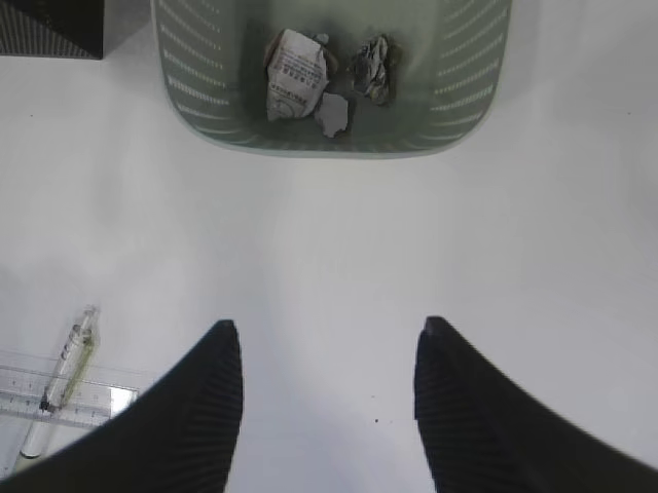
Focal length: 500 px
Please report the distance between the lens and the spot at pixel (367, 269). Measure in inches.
about 12.3 in

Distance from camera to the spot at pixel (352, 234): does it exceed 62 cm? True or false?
false

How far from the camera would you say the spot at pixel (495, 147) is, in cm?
about 31.0 cm

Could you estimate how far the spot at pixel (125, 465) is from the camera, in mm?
about 65 mm

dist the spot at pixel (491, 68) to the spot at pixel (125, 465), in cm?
about 21.8 cm

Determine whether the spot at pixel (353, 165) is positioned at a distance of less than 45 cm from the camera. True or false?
true

